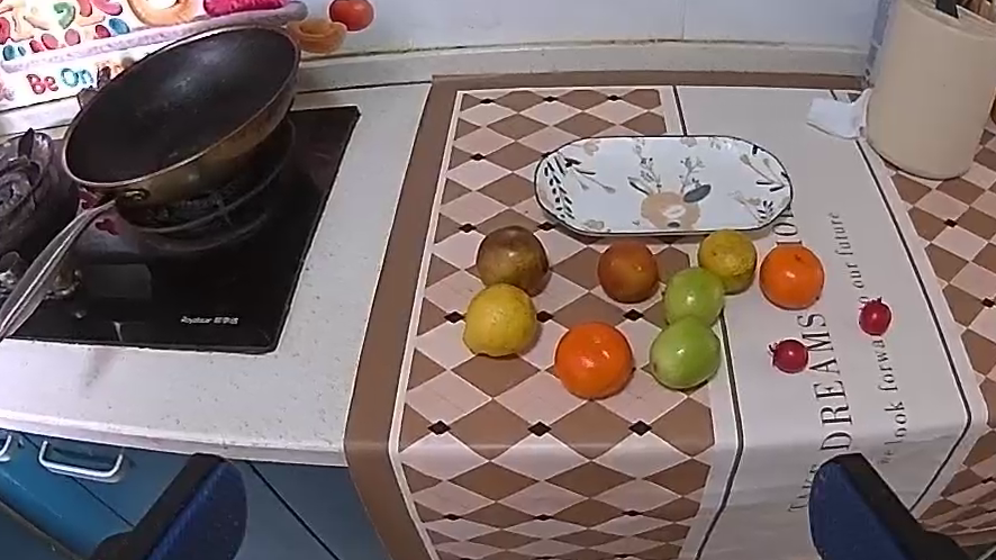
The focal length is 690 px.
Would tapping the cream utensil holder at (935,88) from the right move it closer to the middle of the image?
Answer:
Yes.
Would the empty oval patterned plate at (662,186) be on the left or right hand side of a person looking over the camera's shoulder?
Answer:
Right.
